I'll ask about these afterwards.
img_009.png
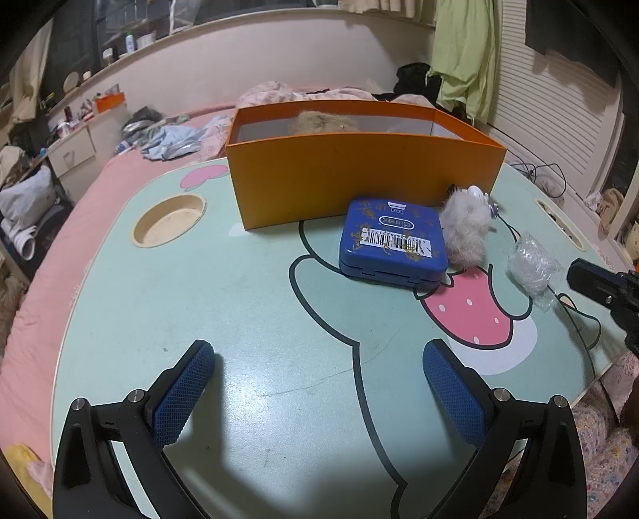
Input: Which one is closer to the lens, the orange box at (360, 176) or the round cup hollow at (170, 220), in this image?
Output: For the orange box at (360, 176) versus the round cup hollow at (170, 220), closer to the camera is the orange box.
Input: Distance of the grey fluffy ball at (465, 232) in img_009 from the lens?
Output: The grey fluffy ball at (465, 232) in img_009 is at a depth of 12.3 centimeters.
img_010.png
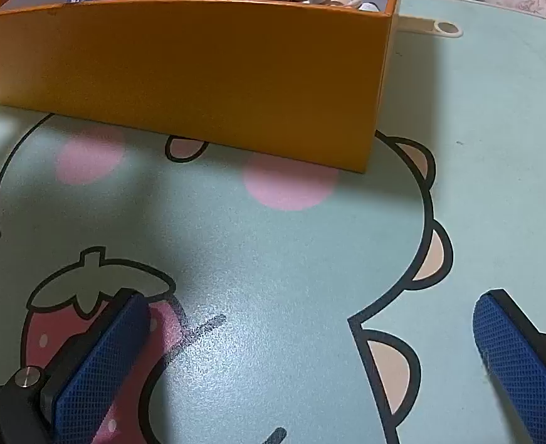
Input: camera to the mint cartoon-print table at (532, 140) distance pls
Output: Measured from the camera, the mint cartoon-print table at (532, 140) is 14.1 centimeters away.
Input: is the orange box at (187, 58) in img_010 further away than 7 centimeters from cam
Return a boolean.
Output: true
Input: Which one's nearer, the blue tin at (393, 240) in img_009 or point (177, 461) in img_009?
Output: Weighing the blue tin at (393, 240) in img_009 against point (177, 461) in img_009 for camera distance, the nearer is point (177, 461) in img_009.
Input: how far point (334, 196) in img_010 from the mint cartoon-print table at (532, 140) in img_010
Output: Point (334, 196) in img_010 and the mint cartoon-print table at (532, 140) in img_010 are 9.7 centimeters apart.
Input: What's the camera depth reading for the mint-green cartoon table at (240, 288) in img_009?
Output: The mint-green cartoon table at (240, 288) in img_009 appears at a camera distance of 13.8 centimeters.
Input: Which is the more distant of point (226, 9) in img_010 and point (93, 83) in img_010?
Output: Seen from the camera, of point (226, 9) in img_010 and point (93, 83) in img_010 the further one is point (93, 83) in img_010.
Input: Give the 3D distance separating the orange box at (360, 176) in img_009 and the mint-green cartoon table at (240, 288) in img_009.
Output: From the orange box at (360, 176) in img_009 to the mint-green cartoon table at (240, 288) in img_009 it is 10.5 centimeters.
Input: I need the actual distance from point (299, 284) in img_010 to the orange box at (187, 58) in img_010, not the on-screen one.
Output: The distance separating point (299, 284) in img_010 and the orange box at (187, 58) in img_010 is roughly 8.1 centimeters.
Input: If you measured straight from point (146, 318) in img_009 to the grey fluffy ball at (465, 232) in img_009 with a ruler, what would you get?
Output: Point (146, 318) in img_009 and the grey fluffy ball at (465, 232) in img_009 sit about 19.7 centimeters from each other.
